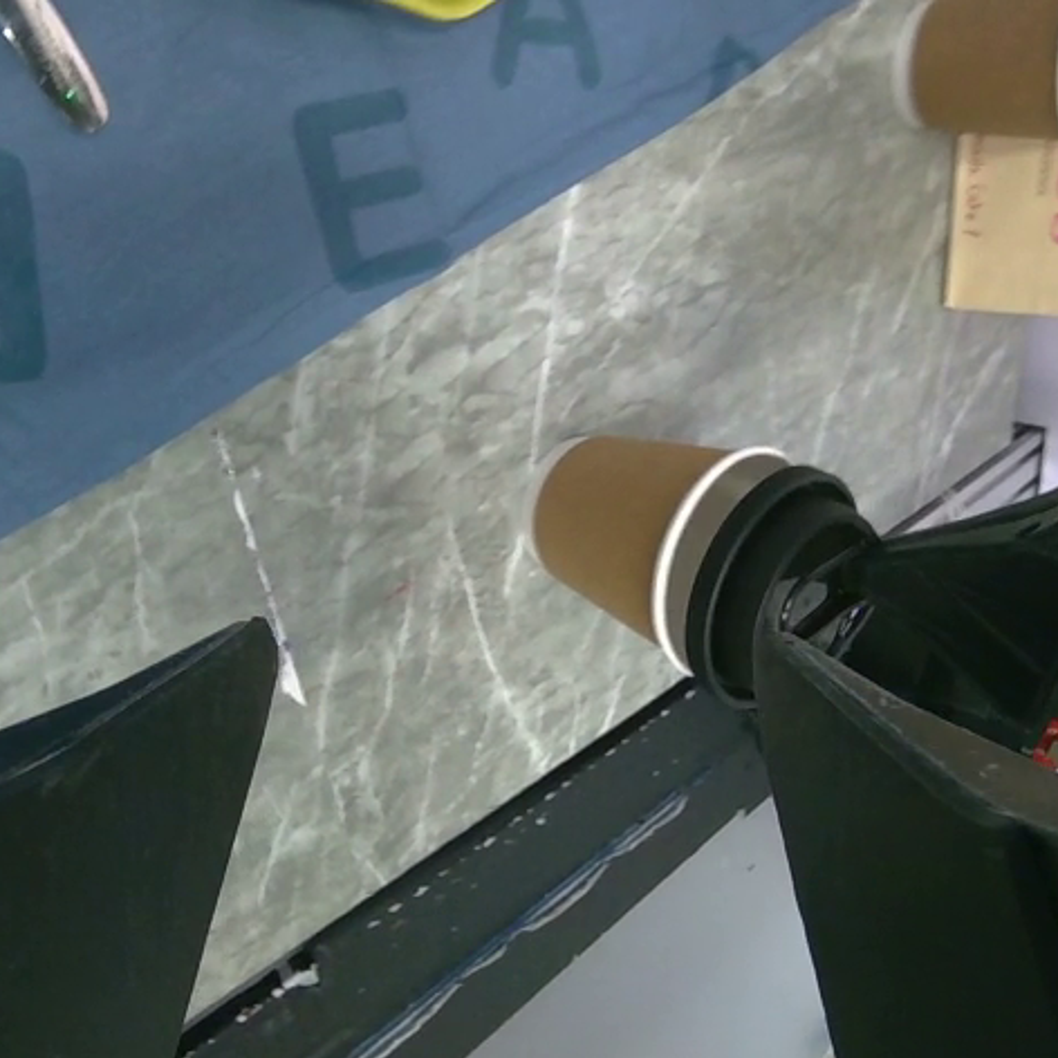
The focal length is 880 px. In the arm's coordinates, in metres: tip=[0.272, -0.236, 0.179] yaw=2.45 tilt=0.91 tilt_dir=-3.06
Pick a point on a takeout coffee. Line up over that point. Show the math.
Takeout coffee: pixel (662, 552)
Spot straight below the gripper: (164, 479)
Offset right in the picture ≈ 0.131 m
Offset up in the picture ≈ -0.028 m
Picture right, in the arm's axes = (cos(yaw), sin(yaw)) = (cos(2.45), sin(2.45)) = (-0.770, 0.638)
Picture up, in the arm's axes = (-sin(yaw), cos(yaw)) = (-0.638, -0.770)
Move = offset right * picture right + offset up * picture up = 0.131 * (-0.770, 0.638) + (-0.028) * (-0.638, -0.770) = (-0.083, 0.105) m
New position = tip + move = (0.272, -0.236) + (-0.083, 0.105) = (0.189, -0.131) m
Distance to move = sqrt((-0.083)^2 + 0.105^2) = 0.134 m
Lined up to begin with (within 0.02 m)? 0.134 >= 0.02, so no
